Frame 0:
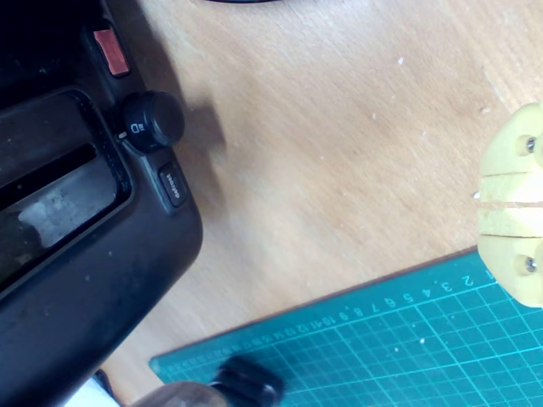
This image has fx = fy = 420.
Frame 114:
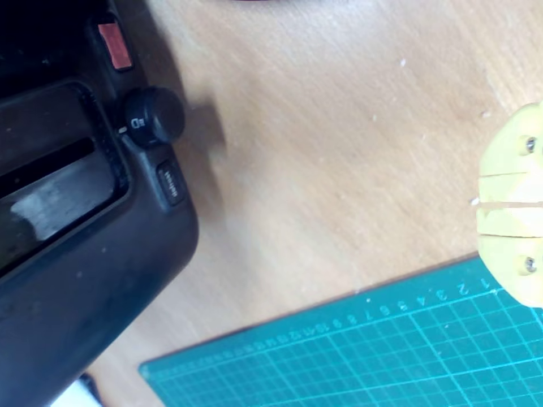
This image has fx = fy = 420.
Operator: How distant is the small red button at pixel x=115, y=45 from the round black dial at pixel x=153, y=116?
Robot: 1.7 inches
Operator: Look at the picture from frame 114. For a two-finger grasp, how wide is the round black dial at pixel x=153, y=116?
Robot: 1.3 inches
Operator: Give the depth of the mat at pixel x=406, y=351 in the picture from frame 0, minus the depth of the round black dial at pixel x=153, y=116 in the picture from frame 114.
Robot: 3.3 inches
